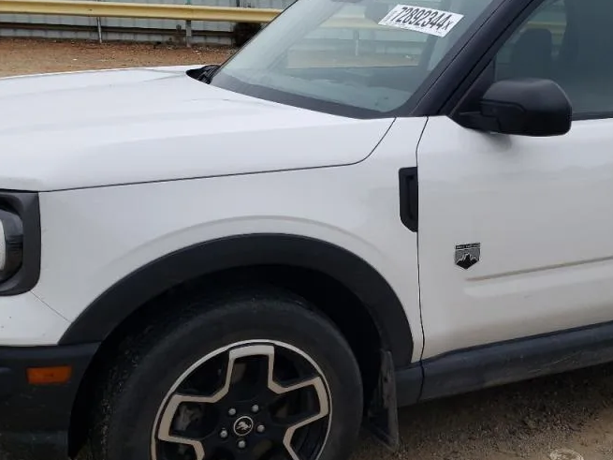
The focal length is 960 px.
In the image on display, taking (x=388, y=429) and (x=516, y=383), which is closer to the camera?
(x=388, y=429)

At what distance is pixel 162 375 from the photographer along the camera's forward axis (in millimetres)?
2759

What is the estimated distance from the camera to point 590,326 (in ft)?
11.5

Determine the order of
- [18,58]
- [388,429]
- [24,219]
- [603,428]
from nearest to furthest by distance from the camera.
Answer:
[24,219], [388,429], [603,428], [18,58]

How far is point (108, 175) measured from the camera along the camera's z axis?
2622mm

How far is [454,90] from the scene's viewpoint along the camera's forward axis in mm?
3116

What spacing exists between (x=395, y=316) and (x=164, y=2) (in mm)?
20456

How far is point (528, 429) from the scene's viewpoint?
385 centimetres

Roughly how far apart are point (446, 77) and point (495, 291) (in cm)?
74

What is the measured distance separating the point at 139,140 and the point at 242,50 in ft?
5.07

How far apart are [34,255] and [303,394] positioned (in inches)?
37.1

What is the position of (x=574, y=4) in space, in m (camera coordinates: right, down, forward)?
(0.96, -0.81, 3.39)

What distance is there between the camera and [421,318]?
312cm

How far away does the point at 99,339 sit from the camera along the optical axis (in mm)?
2687

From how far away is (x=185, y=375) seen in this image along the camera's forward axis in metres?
2.80

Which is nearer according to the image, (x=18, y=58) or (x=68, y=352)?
(x=68, y=352)

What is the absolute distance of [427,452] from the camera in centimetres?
367

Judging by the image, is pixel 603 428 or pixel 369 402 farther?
pixel 603 428

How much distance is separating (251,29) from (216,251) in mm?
18353

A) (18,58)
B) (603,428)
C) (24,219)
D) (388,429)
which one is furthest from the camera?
(18,58)

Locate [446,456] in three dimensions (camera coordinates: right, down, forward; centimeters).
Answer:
(53, 86, 363)

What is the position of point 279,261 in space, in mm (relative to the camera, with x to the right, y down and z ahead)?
(-78, 94, 2846)

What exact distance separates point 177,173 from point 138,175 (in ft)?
0.36
